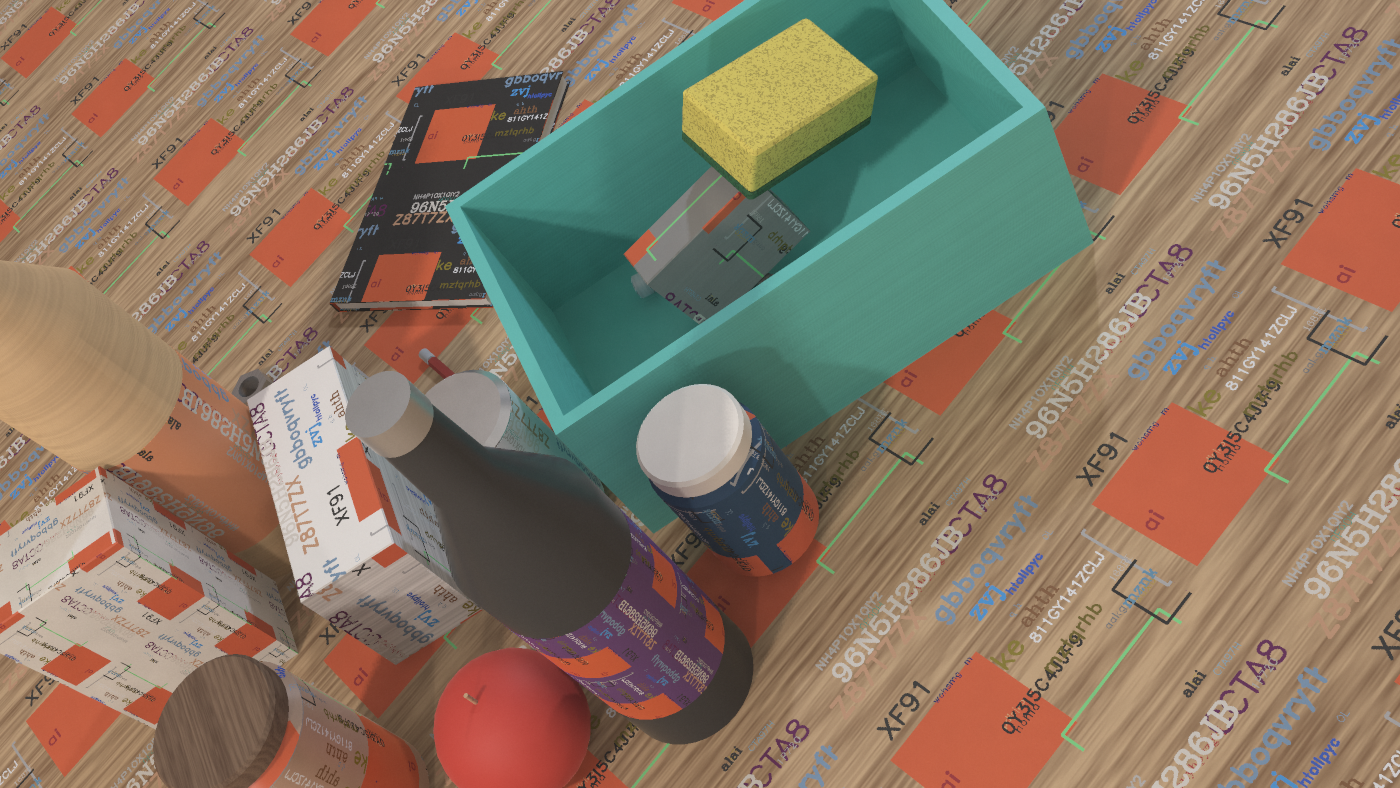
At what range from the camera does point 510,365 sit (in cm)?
101.2

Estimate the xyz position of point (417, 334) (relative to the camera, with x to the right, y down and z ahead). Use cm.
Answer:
(-19.3, -4.1, 106.2)

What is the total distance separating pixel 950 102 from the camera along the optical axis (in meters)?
0.97

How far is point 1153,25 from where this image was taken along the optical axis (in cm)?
93.7

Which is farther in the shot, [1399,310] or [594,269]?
[594,269]

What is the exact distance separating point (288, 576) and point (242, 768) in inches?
10.27

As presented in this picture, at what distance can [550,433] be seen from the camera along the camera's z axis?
2.866 ft

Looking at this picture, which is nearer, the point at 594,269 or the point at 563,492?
the point at 563,492

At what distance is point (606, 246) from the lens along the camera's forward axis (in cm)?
99.5

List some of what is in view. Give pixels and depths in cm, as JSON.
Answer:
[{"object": "jar", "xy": [727, 480], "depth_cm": 77.3}, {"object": "bottle", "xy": [564, 568], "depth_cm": 67.2}]

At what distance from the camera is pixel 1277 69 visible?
88.4cm

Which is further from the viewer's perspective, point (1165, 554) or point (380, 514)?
point (380, 514)

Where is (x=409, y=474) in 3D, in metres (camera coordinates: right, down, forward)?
(-0.117, 0.032, 0.627)

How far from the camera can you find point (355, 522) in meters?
0.86

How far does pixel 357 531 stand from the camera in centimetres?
86.0

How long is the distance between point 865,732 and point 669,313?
310mm

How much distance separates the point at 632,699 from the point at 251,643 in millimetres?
290

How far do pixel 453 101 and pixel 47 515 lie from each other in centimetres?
44.3
